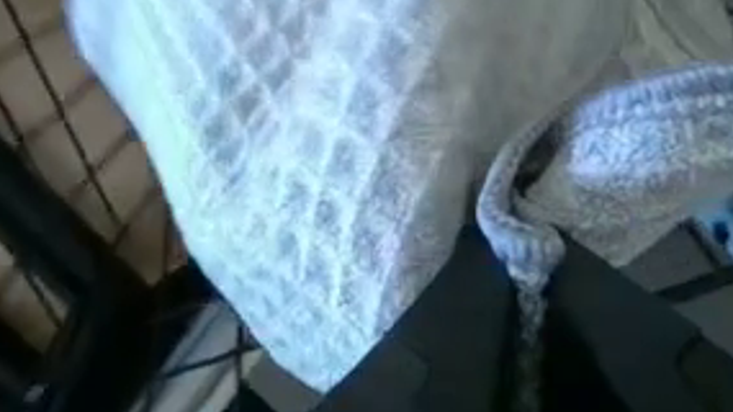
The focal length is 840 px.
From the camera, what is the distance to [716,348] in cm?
7.1

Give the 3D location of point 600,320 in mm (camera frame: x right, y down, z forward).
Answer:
(22, 11, 77)

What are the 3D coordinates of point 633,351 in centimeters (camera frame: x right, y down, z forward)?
(2.3, 1.2, 7.1)

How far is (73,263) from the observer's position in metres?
0.337

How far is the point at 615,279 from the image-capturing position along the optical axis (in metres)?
0.086

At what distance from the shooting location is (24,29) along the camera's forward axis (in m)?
0.309

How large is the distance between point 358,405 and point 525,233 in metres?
0.041

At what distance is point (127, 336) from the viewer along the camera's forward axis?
1.071 feet

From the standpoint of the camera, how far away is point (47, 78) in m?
0.318

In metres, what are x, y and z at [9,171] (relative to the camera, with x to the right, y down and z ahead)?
(-0.132, -0.014, 0.322)

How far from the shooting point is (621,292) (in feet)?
0.273

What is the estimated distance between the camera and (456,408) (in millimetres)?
63

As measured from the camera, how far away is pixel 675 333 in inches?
2.90

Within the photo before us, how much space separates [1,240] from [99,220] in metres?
0.036
